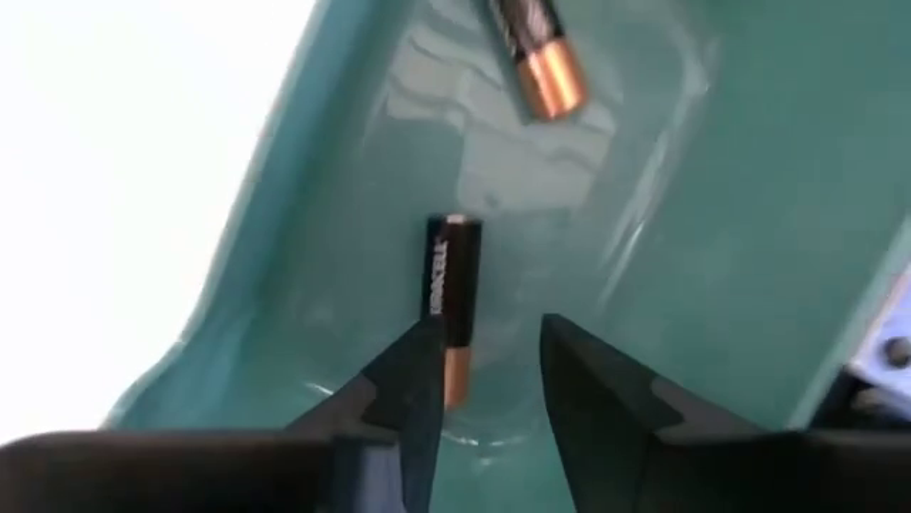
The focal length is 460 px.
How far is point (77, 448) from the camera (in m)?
0.034
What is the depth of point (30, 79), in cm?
11.3
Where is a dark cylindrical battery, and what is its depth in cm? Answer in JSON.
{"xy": [543, 54], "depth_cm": 10.9}
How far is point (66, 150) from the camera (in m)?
0.117
